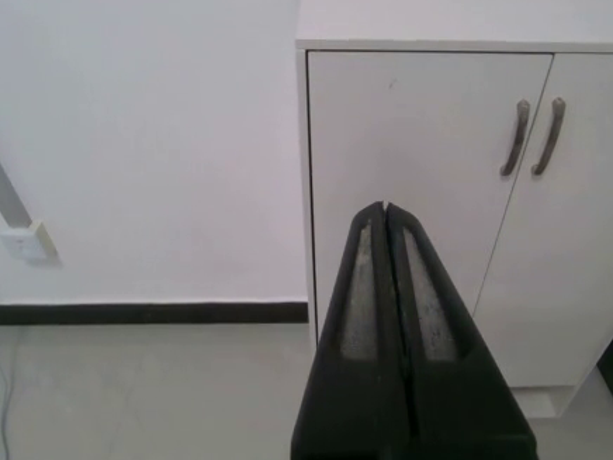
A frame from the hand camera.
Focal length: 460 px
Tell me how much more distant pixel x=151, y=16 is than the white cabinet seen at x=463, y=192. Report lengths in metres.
Relative to the camera, pixel x=151, y=16 is deeper than the white cabinet seen at x=463, y=192 by 0.138m.

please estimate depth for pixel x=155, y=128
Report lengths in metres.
Pixel x=155, y=128 sits 0.731m from the camera.

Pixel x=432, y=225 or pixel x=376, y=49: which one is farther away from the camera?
In this photo, of pixel x=432, y=225 and pixel x=376, y=49, the more distant one is pixel x=432, y=225.

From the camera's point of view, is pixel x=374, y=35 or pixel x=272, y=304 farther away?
Of pixel x=272, y=304 and pixel x=374, y=35, the more distant from the viewpoint is pixel x=272, y=304.

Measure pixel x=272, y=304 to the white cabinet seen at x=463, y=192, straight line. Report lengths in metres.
The segment joining pixel x=272, y=304 and the white cabinet seen at x=463, y=192 has a length of 0.585m.

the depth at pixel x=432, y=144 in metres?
The camera sees pixel x=432, y=144 at a depth of 0.448m.

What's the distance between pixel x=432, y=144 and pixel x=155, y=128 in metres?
The vector from pixel x=432, y=144 to pixel x=155, y=128 has a length of 0.459m.

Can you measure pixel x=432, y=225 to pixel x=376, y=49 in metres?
The Euclidean distance from pixel x=432, y=225 to pixel x=376, y=49 measures 0.214m.

